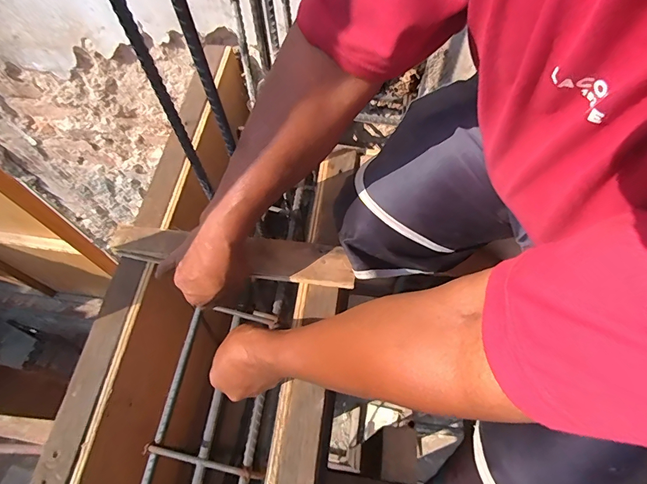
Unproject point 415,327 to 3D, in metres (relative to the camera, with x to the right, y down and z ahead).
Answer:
(0.058, 0.054, 0.246)

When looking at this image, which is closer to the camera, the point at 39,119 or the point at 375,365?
the point at 375,365

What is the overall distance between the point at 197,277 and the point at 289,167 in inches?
6.77

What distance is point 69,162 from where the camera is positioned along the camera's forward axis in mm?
1152

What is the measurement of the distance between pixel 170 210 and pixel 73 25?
18.18 inches

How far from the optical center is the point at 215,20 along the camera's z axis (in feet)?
2.239

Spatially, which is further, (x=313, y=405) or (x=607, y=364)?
(x=313, y=405)

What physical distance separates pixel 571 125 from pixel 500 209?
0.229m

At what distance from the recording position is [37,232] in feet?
6.404

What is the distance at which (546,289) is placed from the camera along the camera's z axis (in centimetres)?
17.4

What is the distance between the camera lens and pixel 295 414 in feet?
1.456

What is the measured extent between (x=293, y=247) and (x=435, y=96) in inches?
10.57

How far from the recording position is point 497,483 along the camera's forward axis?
313mm

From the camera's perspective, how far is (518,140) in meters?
0.317

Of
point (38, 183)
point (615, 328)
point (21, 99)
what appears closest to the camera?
point (615, 328)

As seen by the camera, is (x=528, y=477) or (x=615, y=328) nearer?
(x=615, y=328)

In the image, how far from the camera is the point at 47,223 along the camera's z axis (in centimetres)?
154.4

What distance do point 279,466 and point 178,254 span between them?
0.275 metres

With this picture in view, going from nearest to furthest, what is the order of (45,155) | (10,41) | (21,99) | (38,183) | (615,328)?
(615,328)
(10,41)
(21,99)
(45,155)
(38,183)

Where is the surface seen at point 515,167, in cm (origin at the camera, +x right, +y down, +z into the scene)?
(17.0, -6.6, 34.5)

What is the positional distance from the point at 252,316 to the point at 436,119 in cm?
35.0

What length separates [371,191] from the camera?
46.6 centimetres

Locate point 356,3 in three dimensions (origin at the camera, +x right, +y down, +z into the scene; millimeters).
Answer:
(24, -172, 280)
